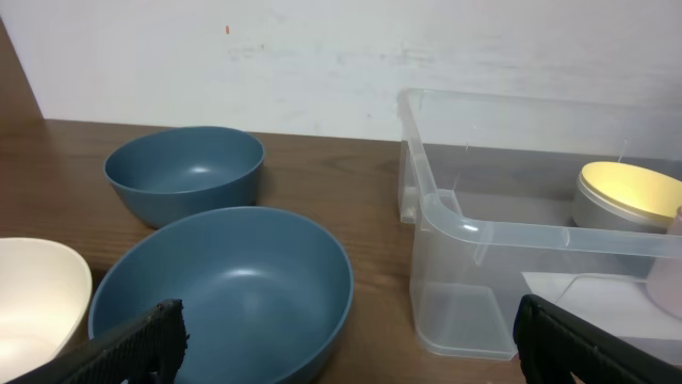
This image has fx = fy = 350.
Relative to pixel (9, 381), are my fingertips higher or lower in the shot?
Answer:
Higher.
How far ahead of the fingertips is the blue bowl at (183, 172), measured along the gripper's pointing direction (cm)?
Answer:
About 35.5cm.
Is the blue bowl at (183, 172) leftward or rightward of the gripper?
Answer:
Left.
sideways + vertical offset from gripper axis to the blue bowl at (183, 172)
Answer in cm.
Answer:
Left: 21.4cm / down: 10.6cm.
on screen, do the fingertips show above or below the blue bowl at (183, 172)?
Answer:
Below.
